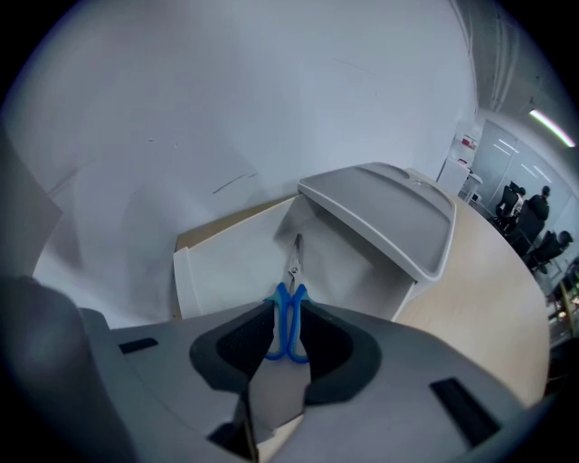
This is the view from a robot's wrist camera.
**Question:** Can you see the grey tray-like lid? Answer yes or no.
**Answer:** yes

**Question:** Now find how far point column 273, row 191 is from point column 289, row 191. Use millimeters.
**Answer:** 45

